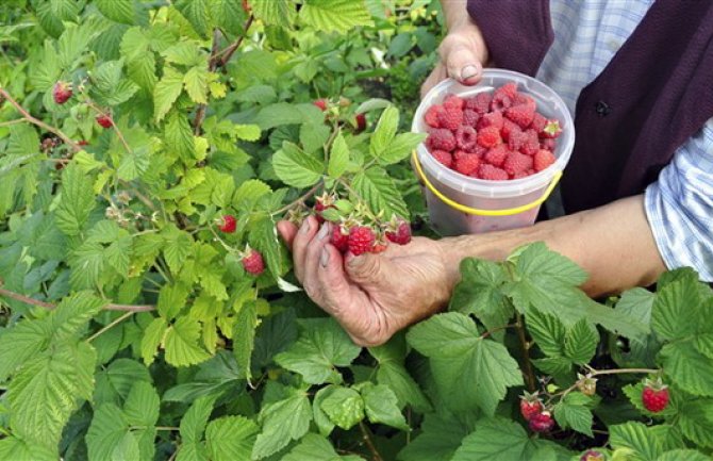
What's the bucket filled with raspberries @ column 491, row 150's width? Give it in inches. Roughly 5.0 inches.
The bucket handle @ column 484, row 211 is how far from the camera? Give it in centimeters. The depth is 83.9 centimeters.
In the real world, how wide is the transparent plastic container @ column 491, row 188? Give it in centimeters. 12.3 centimeters or so.
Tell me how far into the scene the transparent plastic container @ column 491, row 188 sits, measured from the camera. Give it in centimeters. About 80.8 centimeters.
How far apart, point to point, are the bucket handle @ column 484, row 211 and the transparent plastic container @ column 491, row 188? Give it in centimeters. Somewhere around 3.6 centimeters.
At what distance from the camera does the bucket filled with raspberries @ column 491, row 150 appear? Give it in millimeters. I'd estimate 818 millimeters.
